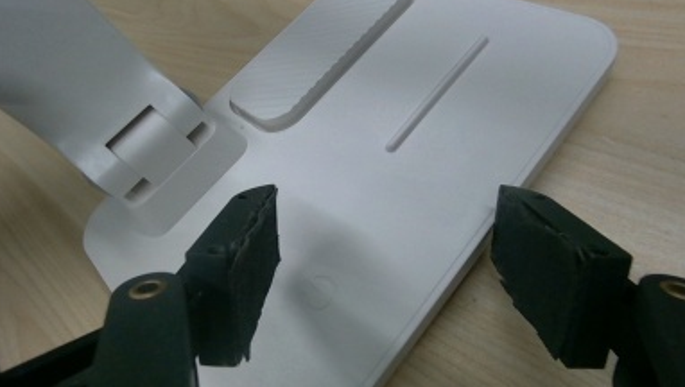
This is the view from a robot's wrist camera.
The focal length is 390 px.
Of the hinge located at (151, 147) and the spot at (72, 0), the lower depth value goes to the spot at (72, 0).
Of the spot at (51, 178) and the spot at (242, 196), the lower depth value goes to the spot at (242, 196).
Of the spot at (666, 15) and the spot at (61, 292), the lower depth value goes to the spot at (666, 15).
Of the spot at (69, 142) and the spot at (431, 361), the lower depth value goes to the spot at (431, 361).
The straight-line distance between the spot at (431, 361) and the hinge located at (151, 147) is 11 cm.
